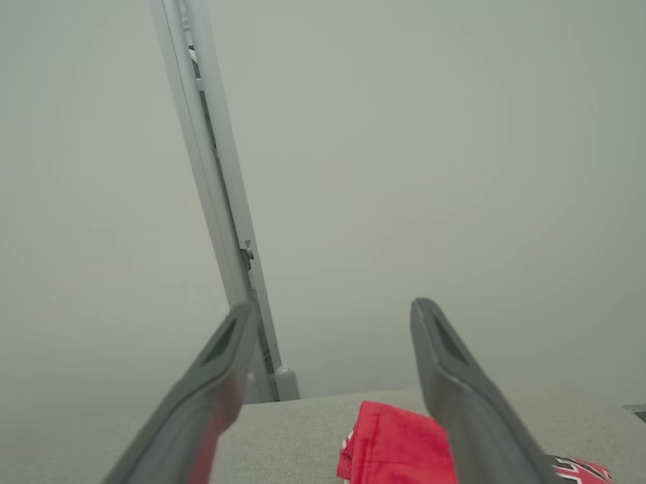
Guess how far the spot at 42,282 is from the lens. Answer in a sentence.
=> That's 68.7 cm.
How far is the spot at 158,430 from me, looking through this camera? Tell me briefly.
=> About 6.6 cm.
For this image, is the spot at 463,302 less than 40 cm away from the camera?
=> no
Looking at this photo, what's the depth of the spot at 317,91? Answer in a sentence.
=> It's roughly 59.5 cm from the lens.
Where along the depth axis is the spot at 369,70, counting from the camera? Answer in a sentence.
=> It's 58.5 cm away.
